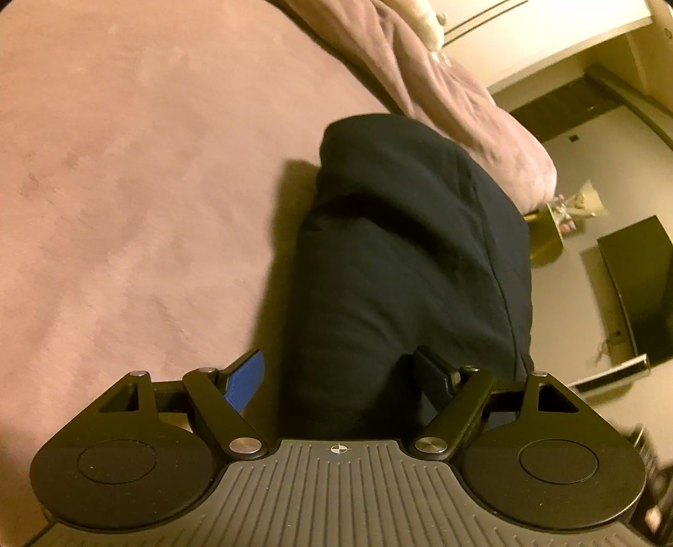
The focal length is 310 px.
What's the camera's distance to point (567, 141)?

Approximately 222.3 centimeters.

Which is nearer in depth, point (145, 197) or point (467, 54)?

Point (145, 197) is nearer the lens.

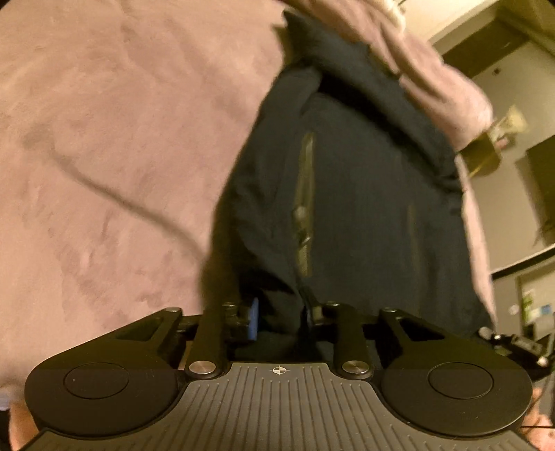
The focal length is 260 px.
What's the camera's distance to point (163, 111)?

Approximately 18.0 centimeters.

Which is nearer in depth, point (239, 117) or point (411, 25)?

Point (239, 117) is nearer the lens.

